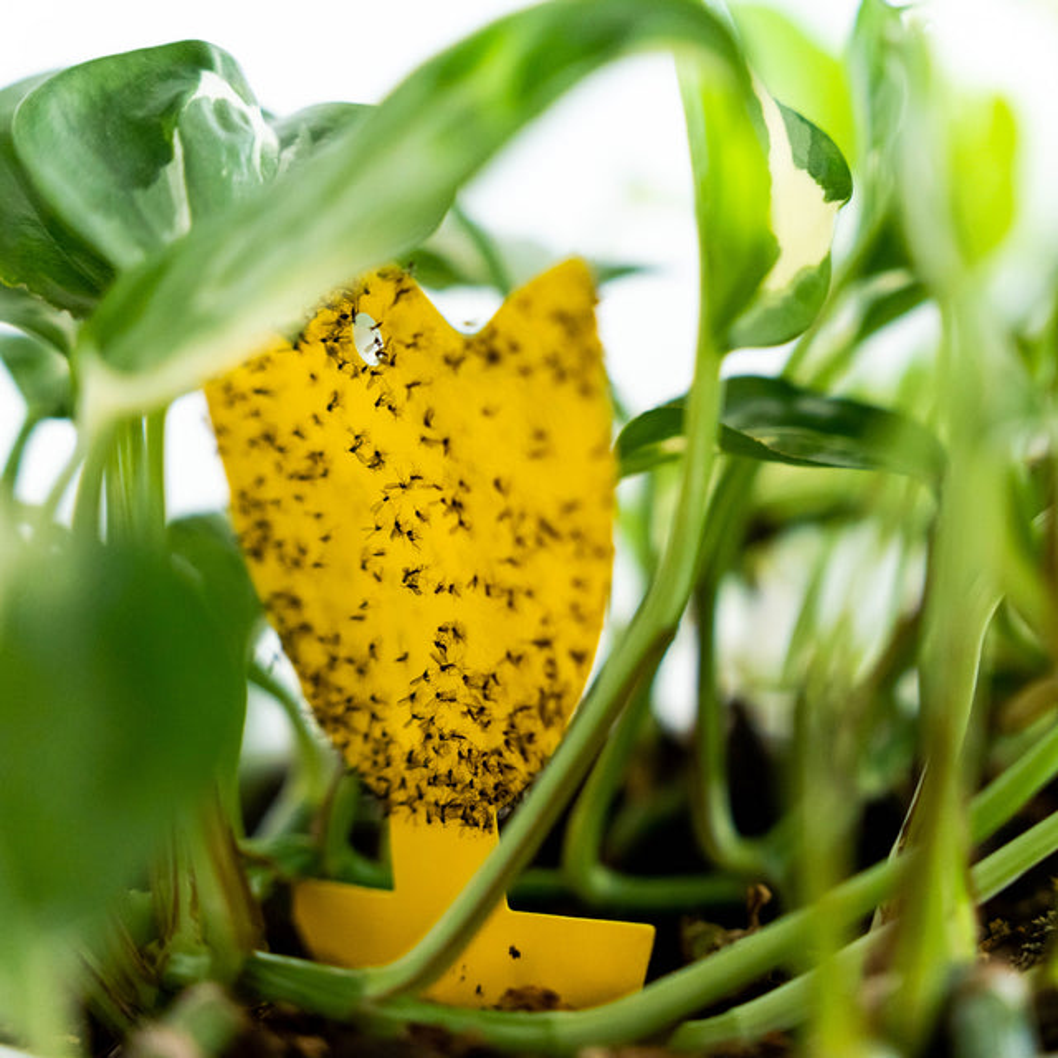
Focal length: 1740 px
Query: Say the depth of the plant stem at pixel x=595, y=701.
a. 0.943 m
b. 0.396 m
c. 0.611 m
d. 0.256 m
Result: d
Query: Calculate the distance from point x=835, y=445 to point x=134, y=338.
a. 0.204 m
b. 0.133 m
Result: b
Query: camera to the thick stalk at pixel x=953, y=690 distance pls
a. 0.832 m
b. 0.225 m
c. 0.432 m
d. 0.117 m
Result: b
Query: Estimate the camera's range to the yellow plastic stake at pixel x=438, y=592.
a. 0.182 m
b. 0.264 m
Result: b
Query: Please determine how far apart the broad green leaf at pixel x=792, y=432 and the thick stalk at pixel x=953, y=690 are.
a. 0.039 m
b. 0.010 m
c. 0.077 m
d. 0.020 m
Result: c
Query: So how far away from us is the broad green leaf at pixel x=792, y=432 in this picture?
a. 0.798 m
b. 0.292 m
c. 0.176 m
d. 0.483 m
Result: b
